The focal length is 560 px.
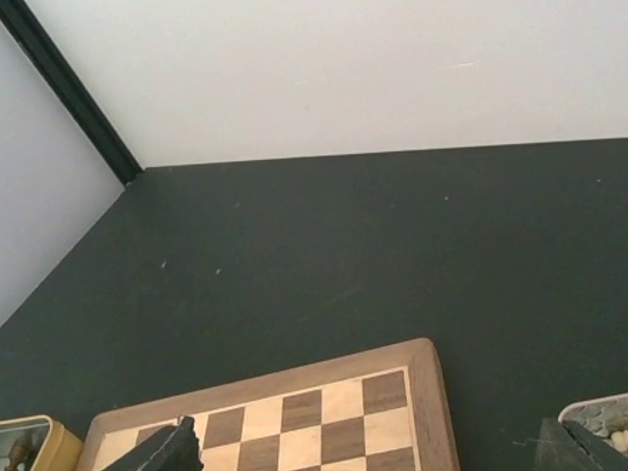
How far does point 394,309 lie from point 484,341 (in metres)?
0.085

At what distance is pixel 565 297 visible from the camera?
406 mm

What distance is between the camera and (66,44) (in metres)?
0.786

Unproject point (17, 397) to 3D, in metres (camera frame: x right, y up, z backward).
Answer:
(-0.295, -0.162, -0.569)

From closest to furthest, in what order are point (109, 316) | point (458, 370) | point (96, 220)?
point (458, 370) → point (109, 316) → point (96, 220)

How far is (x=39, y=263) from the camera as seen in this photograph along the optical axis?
31.73 inches

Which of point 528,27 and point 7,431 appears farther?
point 528,27

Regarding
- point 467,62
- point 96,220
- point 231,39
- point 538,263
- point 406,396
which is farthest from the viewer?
point 96,220

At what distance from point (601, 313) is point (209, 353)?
330 millimetres

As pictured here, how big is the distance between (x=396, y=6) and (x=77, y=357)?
47.7cm

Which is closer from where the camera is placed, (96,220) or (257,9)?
(257,9)

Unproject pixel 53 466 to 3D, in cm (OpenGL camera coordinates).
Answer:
(-19.4, -17.2, -42.0)

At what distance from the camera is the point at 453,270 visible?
1.546 ft

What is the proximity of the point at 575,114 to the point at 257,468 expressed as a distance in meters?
0.448

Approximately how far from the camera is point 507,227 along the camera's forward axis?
1.595ft

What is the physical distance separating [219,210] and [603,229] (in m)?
0.435

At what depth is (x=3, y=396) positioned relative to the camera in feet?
1.903

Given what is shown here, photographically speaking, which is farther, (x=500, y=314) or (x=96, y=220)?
(x=96, y=220)

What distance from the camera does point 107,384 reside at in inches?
20.87

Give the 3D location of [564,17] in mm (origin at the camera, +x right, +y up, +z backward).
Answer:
(225, 195, -492)

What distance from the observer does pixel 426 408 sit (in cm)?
35.4

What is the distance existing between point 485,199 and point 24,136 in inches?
24.63

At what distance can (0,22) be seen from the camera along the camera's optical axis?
764mm
